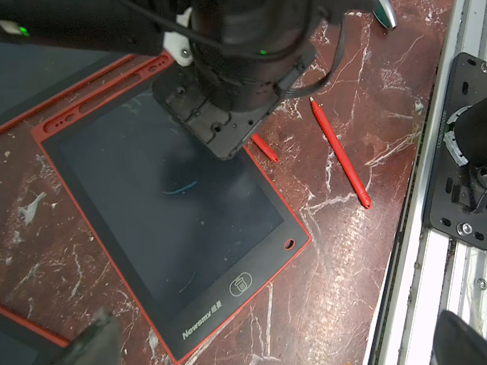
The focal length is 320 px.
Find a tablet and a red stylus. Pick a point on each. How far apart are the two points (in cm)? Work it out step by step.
Tablet: at (199, 232), depth ≈ 27.8 cm
Red stylus: at (316, 107), depth ≈ 33.0 cm
Offset across the image ≈ 15.3 cm
Depth offset = 33.0 - 27.8 = 5.2 cm
Straight-line distance = √(offset across the image² + depth offset²) = √(15.3² + 5.2²) = 16.2 cm
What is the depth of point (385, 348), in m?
0.28
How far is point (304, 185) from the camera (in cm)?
30.8
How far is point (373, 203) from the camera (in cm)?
31.4
